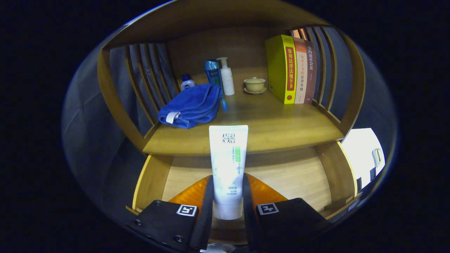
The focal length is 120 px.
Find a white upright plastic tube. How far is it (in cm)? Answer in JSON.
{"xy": [227, 161], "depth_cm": 12.2}
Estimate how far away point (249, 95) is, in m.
0.423
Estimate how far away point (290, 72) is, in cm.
25.4
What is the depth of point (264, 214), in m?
0.053
